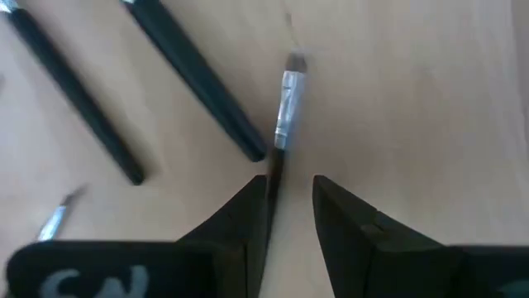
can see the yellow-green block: No.
